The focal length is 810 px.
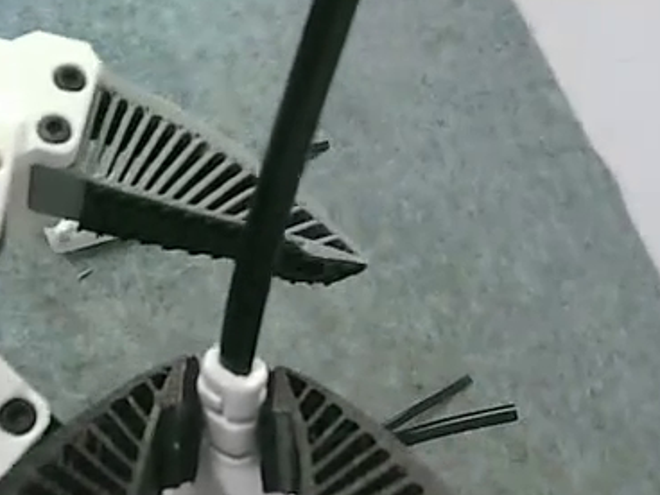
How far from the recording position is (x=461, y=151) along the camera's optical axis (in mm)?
552

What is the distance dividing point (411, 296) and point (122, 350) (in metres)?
0.173

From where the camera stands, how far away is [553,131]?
60.2 cm

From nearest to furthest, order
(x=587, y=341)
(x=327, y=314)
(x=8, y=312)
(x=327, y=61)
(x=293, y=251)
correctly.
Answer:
(x=327, y=61), (x=293, y=251), (x=8, y=312), (x=327, y=314), (x=587, y=341)

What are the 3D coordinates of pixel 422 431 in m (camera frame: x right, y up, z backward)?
(0.049, -0.098, -0.435)

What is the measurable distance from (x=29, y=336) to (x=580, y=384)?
0.318 m

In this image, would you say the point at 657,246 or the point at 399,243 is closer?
the point at 399,243

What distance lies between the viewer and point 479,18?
631 millimetres

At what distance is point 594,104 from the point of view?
0.610m

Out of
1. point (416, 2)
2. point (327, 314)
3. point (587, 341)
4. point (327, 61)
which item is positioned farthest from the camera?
point (416, 2)

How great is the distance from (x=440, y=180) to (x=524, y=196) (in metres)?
0.066

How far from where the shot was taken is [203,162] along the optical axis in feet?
0.510

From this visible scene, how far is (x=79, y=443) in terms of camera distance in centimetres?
10.1

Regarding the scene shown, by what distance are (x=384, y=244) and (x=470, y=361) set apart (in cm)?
8.4

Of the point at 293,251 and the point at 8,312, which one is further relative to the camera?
the point at 8,312

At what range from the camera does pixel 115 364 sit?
38.5cm

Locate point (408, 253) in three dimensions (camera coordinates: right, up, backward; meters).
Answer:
(0.047, -0.004, -0.491)

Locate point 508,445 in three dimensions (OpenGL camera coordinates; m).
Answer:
(0.098, -0.109, -0.454)

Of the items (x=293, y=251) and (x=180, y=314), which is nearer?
(x=293, y=251)

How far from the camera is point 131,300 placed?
40.4 centimetres

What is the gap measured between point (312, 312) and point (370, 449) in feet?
1.106

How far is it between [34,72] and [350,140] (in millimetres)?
386

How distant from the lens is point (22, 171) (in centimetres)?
13.7
